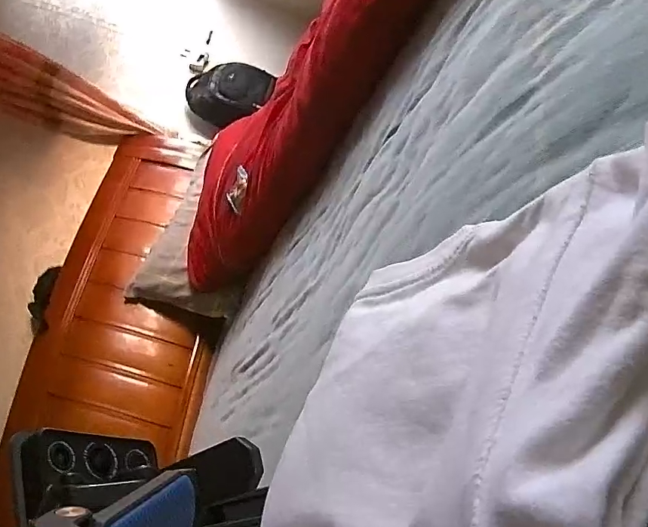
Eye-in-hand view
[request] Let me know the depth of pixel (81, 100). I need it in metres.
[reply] ~1.853 metres.
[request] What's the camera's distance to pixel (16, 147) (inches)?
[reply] ~72.0 inches.
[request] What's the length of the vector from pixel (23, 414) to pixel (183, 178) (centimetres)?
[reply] ~94.5 centimetres.
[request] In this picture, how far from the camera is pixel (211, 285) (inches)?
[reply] ~59.2 inches.
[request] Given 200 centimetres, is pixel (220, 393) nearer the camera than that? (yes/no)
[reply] Yes.
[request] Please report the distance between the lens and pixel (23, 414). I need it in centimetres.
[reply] ~141.9 centimetres.
